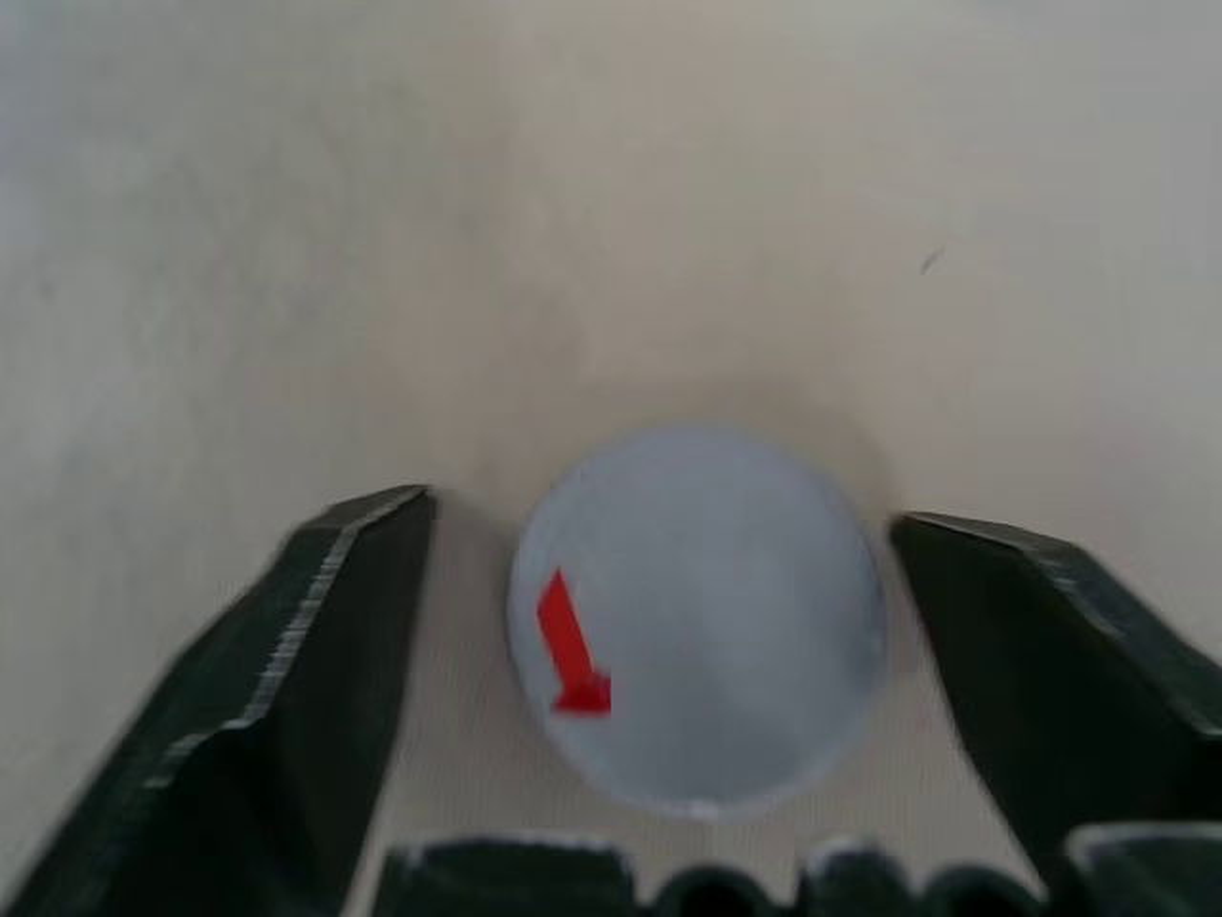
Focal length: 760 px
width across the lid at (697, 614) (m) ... 0.048
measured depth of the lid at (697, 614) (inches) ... 3.6
